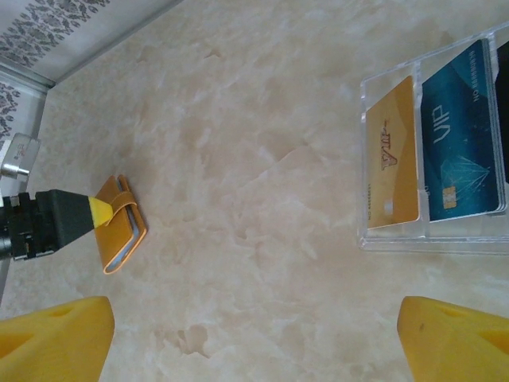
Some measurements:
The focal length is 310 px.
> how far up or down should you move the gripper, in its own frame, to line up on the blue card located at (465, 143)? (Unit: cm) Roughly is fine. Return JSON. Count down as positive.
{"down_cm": -3}
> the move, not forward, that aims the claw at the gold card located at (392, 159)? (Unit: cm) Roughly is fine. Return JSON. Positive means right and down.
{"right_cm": 8, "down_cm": -1}
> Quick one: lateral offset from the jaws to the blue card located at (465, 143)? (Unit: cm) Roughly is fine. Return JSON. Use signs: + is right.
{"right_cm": 10}
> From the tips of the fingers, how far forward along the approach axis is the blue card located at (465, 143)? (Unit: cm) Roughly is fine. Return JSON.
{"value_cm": 8}
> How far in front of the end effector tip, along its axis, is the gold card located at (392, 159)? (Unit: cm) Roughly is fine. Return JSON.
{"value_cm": 11}
